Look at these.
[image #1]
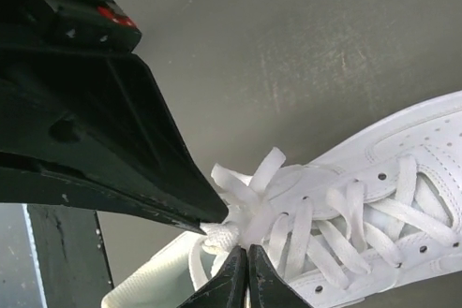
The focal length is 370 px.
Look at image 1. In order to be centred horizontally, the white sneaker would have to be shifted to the left.
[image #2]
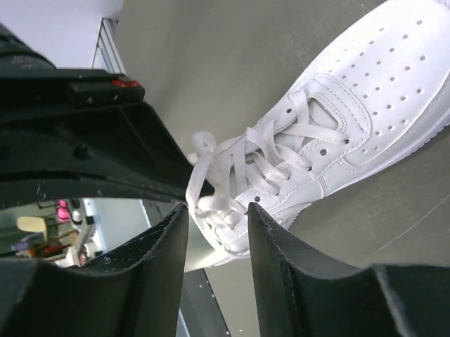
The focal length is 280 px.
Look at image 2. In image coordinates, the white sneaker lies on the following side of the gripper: right.
